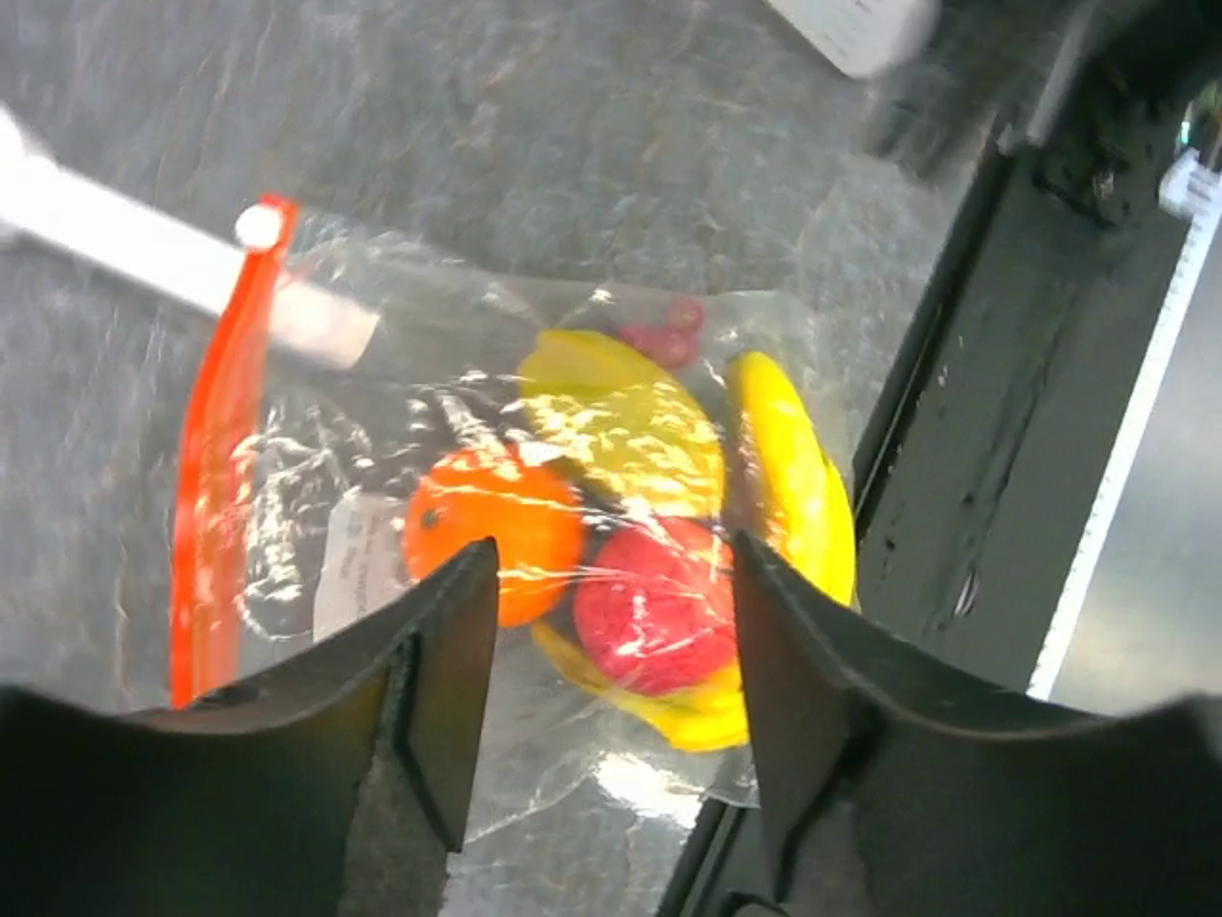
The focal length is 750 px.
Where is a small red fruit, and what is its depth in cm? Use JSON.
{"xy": [655, 600], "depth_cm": 27.4}
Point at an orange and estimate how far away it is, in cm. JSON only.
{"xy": [482, 491], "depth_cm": 29.0}
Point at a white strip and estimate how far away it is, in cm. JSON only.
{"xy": [1190, 191], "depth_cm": 43.9}
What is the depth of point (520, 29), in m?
0.39
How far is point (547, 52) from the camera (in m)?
0.39
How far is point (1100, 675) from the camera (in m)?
0.40
